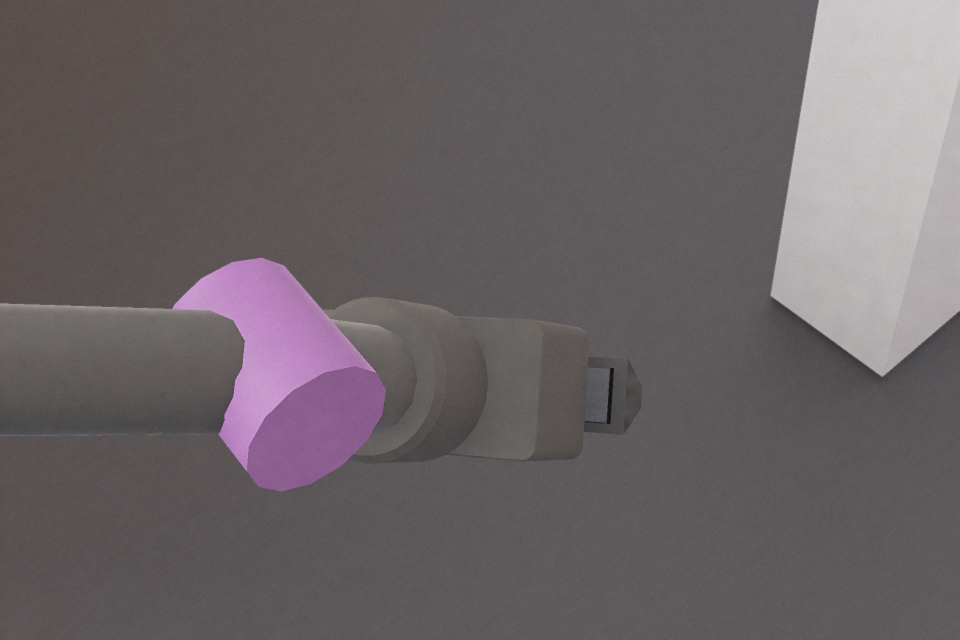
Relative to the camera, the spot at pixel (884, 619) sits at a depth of one hundred seventy-seven centimetres.
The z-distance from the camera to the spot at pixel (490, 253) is two hundred ten centimetres.
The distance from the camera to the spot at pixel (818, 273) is one hundred ninety-four centimetres.
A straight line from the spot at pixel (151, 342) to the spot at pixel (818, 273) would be one hundred forty-nine centimetres long.
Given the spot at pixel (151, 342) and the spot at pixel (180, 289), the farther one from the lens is the spot at pixel (180, 289).
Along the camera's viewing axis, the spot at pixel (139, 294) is two hundred eight centimetres out.
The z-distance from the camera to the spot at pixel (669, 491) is one hundred eighty-seven centimetres.
